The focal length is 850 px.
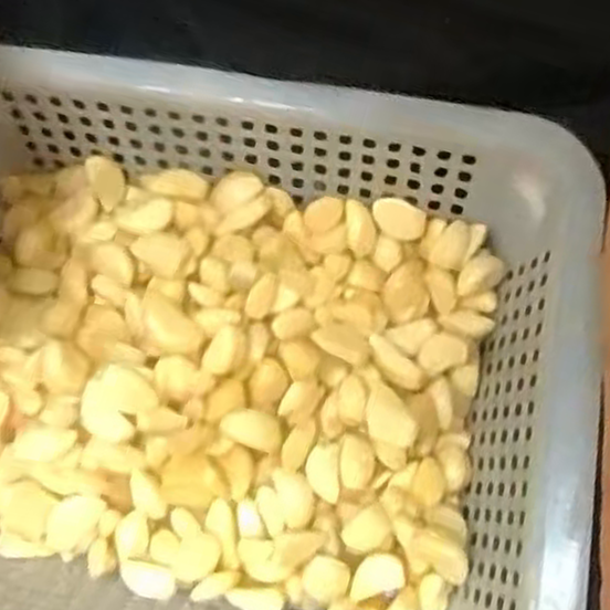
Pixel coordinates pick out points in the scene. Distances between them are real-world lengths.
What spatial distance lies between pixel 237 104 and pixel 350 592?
0.210 meters

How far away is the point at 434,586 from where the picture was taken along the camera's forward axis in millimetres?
367

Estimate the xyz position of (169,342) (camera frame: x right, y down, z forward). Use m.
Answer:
(-0.059, 0.014, 0.378)

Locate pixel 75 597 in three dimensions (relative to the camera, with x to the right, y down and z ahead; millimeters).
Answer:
(-91, 114, 365)

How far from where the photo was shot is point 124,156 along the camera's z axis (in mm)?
398

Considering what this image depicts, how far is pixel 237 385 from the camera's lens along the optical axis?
15.39 inches

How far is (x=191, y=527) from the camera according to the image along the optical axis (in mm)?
386

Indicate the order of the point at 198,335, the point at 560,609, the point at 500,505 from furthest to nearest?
the point at 198,335 > the point at 500,505 > the point at 560,609

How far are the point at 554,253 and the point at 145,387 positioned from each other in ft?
0.612

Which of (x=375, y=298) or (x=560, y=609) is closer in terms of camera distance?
(x=560, y=609)

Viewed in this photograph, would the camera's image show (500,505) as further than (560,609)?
Yes

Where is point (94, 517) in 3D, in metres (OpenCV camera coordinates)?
(-0.091, 0.090, 0.389)

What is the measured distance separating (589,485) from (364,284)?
0.456 ft

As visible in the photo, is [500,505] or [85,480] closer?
[500,505]

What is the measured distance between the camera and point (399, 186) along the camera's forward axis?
0.383 metres

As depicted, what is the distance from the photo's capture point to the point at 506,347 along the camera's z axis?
366mm

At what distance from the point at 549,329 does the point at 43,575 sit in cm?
23.5

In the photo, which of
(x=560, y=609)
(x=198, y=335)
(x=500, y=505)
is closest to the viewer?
(x=560, y=609)

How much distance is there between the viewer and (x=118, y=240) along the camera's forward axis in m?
0.398

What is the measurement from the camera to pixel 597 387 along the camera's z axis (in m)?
0.309

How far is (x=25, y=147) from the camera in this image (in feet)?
1.340

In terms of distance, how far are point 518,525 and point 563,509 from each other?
0.085ft
